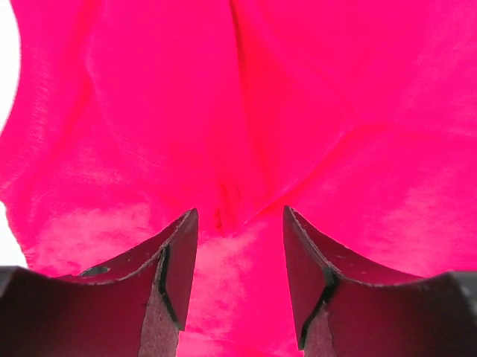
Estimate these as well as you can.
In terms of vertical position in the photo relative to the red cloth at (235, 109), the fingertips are further down.
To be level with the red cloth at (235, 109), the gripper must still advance 7cm.
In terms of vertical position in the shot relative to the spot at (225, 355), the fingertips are further up.
